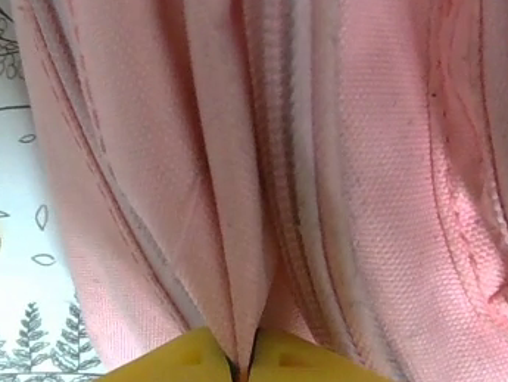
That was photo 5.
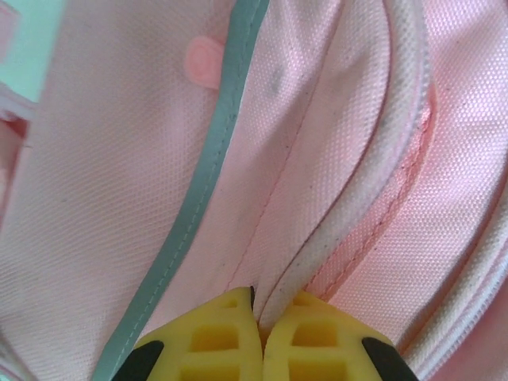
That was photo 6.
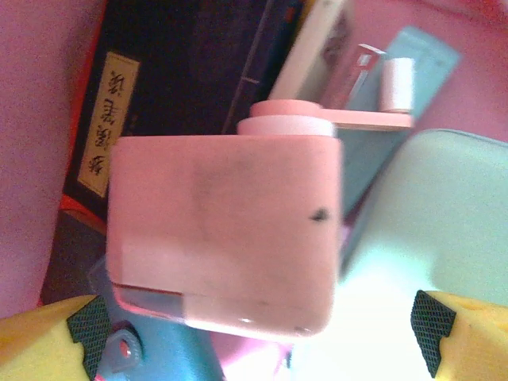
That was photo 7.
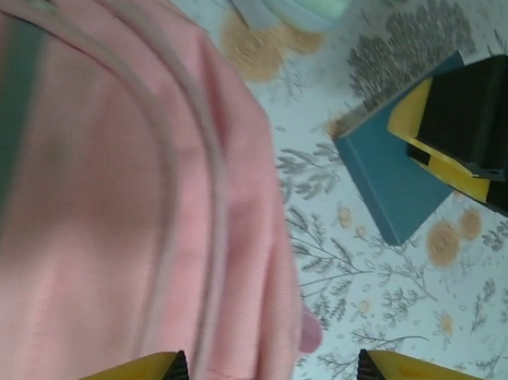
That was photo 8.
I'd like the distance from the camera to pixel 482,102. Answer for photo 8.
0.214 meters
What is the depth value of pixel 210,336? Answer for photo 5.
0.087 meters
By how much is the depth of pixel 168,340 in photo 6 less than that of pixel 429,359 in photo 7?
0.022 meters
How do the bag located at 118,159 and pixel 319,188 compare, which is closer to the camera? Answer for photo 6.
Pixel 319,188
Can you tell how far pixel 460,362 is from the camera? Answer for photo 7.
0.073 meters
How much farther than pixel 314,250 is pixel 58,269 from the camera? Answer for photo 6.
0.053 meters
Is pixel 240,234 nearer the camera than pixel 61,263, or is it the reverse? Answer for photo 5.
Pixel 240,234
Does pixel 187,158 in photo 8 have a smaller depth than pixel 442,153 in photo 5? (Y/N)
N
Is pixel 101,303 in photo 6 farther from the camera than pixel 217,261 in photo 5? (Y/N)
Y
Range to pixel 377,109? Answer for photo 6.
0.070 meters
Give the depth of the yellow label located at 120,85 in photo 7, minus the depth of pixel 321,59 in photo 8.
-0.101 meters
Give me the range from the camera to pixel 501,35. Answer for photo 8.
0.399 meters
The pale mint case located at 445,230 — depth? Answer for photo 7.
0.111 meters
